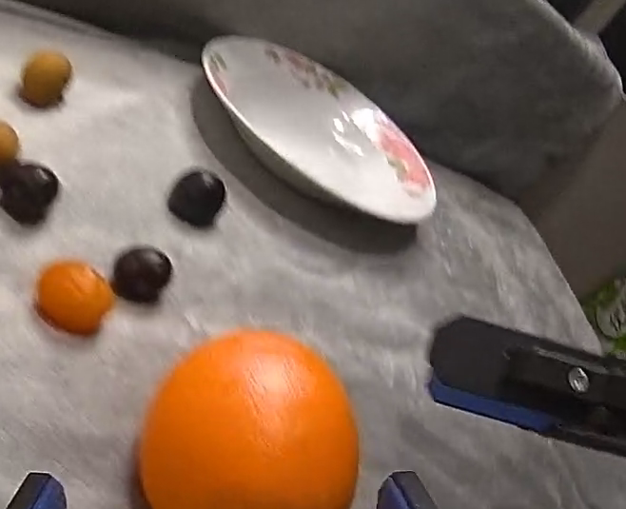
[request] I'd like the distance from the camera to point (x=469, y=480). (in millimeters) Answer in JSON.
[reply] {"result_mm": 262}
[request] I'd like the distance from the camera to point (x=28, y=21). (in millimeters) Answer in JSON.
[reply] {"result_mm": 325}
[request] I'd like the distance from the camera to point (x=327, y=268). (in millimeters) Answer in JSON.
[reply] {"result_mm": 316}
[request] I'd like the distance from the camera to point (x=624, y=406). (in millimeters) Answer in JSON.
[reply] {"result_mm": 125}
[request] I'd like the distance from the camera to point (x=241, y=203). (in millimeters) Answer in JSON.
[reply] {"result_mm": 313}
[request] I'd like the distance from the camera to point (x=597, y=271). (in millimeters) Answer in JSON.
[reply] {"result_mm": 846}
